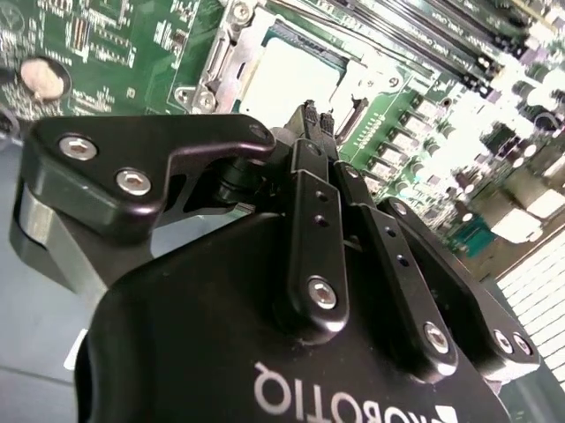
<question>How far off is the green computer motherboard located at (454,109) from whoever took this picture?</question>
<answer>Approximately 187 millimeters.</answer>
